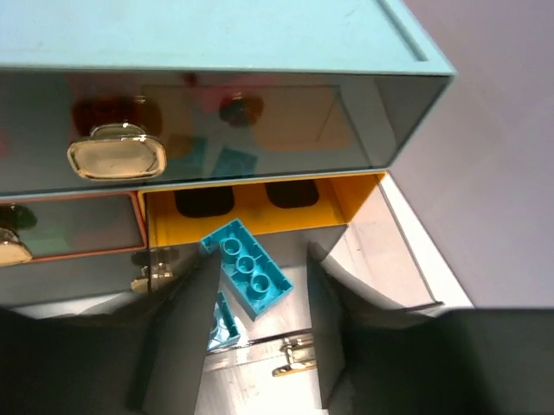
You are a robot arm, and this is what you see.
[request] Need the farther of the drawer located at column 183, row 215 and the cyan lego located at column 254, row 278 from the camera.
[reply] The drawer
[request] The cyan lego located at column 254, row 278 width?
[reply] 0.033 m
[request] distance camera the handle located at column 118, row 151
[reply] 0.143 m
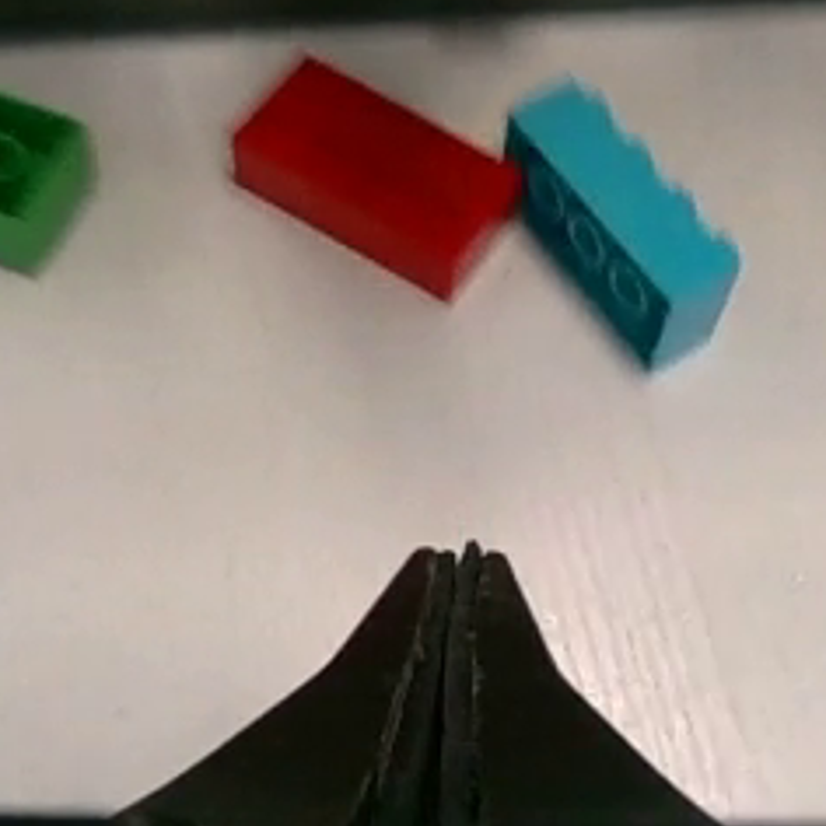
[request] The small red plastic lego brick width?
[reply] 0.036 m
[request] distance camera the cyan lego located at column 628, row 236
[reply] 0.306 m
